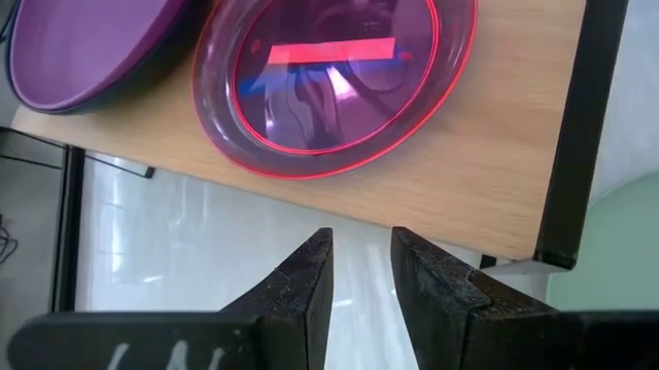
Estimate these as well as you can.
[request] Which is further into the scene, the spot at pixel (161, 167) or the spot at pixel (434, 66)? Return JSON.
[reply] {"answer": "spot at pixel (161, 167)"}
[request] Which is further into the scene, the translucent pink plate at (330, 82) or the spot at pixel (509, 125)? Return JSON.
[reply] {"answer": "translucent pink plate at (330, 82)"}
[request] Which is further into the scene, the spot at pixel (592, 136) or the spot at pixel (314, 49)? Return JSON.
[reply] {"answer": "spot at pixel (314, 49)"}
[request] Which is further into the scene, the spot at pixel (109, 258) or the spot at pixel (40, 191)? Return JSON.
[reply] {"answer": "spot at pixel (40, 191)"}
[request] What is the true 3D distance from the translucent pink plate at (330, 82) to the spot at pixel (40, 191), in millimeters? Return JSON.
[reply] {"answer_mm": 528}
[request] The spot at pixel (314, 49) from the spot at pixel (109, 258), distance, in millimeters? Return JSON.
[reply] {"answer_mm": 392}
